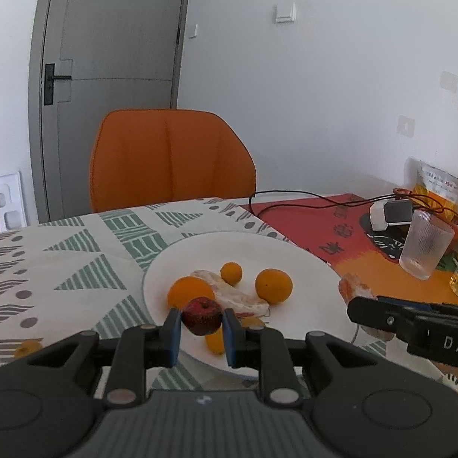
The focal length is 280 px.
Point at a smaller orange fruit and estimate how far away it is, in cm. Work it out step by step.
Position in the image: (230, 273)
Endpoints: (223, 264), (239, 281)
Size in the image = √((239 − 223)² + (281 − 264)²) = 23 px
Physical size ≈ 2.4 cm
Distance = focal length × physical size ÷ size in the image = 280 × 2.4 ÷ 23 = 29.2 cm
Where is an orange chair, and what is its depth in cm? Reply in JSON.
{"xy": [171, 159], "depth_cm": 73.5}
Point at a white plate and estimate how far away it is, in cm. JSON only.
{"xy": [303, 261], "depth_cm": 30.9}
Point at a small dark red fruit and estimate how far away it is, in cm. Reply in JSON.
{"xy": [201, 315], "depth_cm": 13.3}
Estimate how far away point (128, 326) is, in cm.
23.8
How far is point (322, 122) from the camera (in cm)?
79.9
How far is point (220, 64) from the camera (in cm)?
114.2
